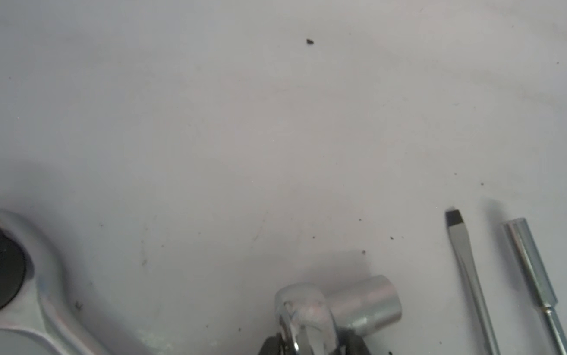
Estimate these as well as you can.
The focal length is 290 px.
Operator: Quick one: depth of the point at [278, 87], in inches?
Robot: About 5.0 in from the camera.
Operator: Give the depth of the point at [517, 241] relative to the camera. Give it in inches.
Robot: Depth: 4.2 in.
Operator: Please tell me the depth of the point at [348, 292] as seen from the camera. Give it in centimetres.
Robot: The point at [348, 292] sits about 10.1 cm away.
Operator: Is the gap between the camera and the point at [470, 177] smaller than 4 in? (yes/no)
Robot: no
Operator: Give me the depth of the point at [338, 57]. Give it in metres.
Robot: The point at [338, 57] sits about 0.131 m away.
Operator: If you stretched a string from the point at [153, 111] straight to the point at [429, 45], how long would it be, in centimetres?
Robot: approx 12.7 cm
